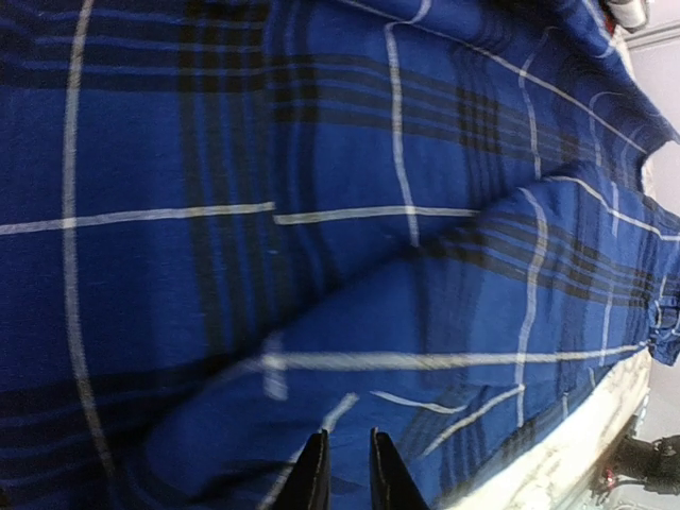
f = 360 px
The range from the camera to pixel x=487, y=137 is nineteen centimetres.
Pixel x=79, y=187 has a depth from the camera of eight centimetres.
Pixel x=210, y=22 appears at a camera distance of ten centimetres.
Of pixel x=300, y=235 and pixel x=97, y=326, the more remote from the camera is pixel x=300, y=235.
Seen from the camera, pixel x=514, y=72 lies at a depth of twenty-one centimetres.
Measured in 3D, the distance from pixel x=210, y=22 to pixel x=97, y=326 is eleven centimetres.
